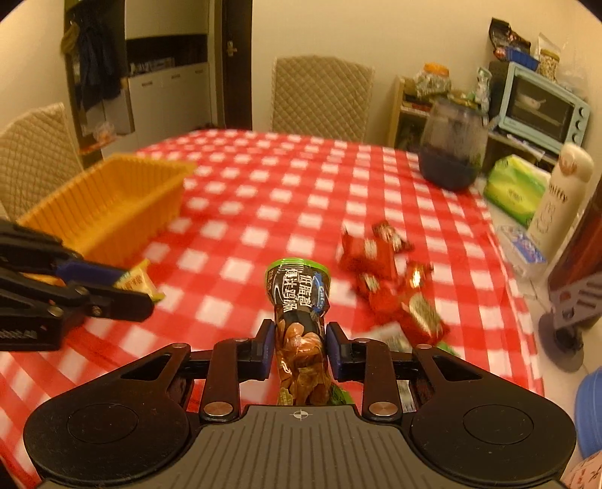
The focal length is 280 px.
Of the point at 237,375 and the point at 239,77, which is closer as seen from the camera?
the point at 237,375

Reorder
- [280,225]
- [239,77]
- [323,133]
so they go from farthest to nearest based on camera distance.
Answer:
1. [239,77]
2. [323,133]
3. [280,225]

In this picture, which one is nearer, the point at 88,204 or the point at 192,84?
the point at 88,204

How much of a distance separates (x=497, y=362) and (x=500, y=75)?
1180 millimetres

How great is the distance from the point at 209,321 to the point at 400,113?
3.184ft

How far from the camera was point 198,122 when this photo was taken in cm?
273.3

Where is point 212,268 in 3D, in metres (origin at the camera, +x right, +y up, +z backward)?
(-0.093, -0.009, -0.289)

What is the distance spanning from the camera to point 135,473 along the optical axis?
3.2 cm

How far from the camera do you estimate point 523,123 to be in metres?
0.758

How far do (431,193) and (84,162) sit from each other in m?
2.359

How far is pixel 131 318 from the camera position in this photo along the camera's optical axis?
0.137 meters

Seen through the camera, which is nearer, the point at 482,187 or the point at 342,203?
the point at 342,203

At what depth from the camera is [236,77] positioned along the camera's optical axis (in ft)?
8.847

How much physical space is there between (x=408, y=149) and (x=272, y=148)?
879 millimetres

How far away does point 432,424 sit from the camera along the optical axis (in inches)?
1.90

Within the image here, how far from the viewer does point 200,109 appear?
2692 mm

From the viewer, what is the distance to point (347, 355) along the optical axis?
0.097m

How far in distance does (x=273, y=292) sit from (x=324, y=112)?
112.8 cm

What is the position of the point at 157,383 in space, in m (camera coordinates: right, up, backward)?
(-0.038, -0.033, -0.062)

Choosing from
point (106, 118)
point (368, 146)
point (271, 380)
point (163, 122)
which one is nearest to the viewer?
point (271, 380)

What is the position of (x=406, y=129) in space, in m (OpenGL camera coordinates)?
(0.497, 0.606, -1.147)

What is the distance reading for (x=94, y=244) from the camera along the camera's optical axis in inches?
8.62

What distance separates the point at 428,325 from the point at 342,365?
6.08 inches
